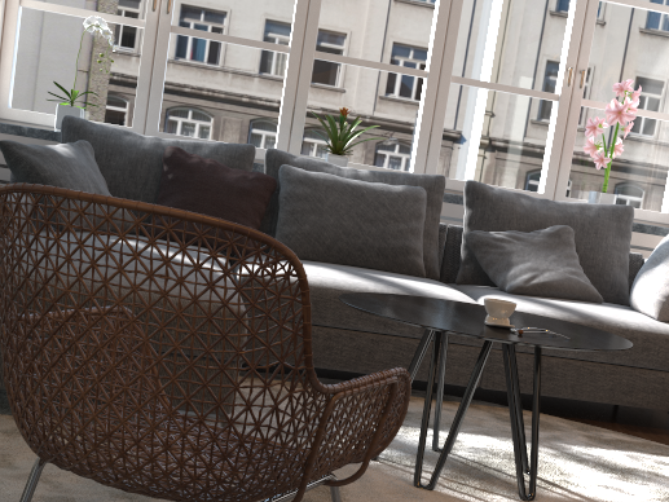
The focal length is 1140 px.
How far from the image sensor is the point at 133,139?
5008 millimetres

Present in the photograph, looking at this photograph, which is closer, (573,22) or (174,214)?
(174,214)

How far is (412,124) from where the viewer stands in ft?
193

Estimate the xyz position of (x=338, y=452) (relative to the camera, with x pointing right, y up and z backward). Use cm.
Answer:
(1, -38, -216)

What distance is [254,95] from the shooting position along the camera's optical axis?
6055cm

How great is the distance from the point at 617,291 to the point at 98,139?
239 cm

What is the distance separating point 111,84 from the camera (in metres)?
61.7

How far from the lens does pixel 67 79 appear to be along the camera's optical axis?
61.0 metres

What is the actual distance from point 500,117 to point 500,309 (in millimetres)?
53330

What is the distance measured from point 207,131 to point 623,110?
5629 cm

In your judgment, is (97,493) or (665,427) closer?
(97,493)

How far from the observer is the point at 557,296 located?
4.80 metres

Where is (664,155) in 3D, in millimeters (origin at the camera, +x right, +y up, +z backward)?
(15443, 4450, -53187)

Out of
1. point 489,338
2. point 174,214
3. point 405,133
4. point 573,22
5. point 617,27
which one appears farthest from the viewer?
point 405,133

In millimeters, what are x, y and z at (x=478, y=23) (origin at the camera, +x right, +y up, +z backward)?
(7229, 11329, -57994)

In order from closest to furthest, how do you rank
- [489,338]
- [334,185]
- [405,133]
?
[489,338] → [334,185] → [405,133]

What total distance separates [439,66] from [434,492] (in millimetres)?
3119

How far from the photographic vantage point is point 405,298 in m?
3.51

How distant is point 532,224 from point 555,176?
31.0 inches

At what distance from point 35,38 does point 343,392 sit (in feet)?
203

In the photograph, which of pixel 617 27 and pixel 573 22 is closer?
pixel 573 22

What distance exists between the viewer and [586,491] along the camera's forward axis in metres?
3.29

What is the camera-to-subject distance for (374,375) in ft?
7.12
